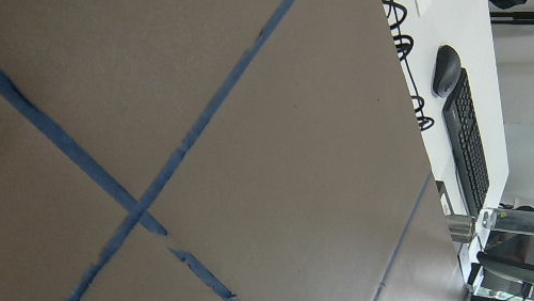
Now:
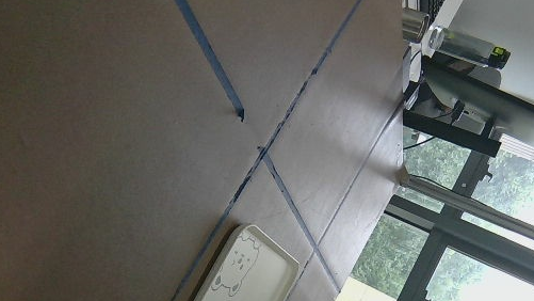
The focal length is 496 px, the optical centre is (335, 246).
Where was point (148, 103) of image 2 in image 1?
out of view
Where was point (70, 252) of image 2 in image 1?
out of view
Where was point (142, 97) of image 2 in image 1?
out of view
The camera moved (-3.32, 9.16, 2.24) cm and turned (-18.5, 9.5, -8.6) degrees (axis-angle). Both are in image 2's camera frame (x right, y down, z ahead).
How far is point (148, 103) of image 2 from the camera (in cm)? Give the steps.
Match in image 1: out of view, so can't triangulate
Depth by eye ~ 41.6 cm
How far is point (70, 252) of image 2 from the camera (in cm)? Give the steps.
Match in image 1: out of view, so can't triangulate
Depth by eye ~ 40.8 cm
